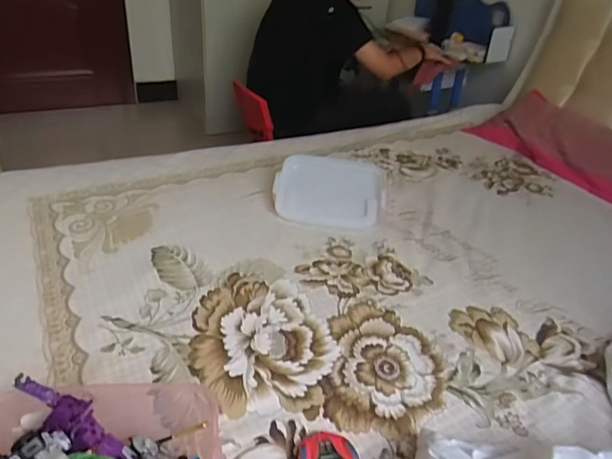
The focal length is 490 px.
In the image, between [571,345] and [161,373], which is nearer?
[161,373]

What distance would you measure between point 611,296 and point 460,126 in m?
0.747

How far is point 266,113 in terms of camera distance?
5.957ft

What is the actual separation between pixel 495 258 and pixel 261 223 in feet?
1.714

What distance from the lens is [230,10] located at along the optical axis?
2.147 m

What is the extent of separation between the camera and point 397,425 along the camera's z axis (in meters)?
0.720

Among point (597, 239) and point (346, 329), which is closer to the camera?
point (346, 329)

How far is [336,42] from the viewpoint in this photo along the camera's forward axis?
173.1 cm

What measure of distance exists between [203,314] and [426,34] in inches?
68.30

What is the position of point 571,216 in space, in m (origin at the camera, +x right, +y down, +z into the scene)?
(0.693, -0.034, 1.276)

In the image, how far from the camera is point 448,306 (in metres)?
0.952

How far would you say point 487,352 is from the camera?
2.816 ft

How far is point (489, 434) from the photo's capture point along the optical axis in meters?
0.718

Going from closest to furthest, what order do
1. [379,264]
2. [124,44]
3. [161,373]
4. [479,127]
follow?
[161,373], [379,264], [479,127], [124,44]

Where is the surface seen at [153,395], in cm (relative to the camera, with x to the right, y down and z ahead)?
(-22.1, 24.1, 71.0)

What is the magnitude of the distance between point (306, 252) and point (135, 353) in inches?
16.08

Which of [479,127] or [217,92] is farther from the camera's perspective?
[217,92]

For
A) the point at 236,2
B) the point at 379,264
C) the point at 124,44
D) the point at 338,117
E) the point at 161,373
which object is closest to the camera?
the point at 161,373

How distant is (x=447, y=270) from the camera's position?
103.4 centimetres

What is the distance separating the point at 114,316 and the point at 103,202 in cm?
37.3

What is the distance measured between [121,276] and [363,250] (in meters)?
0.499

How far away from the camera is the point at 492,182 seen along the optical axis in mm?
1347

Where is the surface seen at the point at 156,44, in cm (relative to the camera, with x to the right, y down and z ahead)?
(-75.6, -94.0, 248.9)
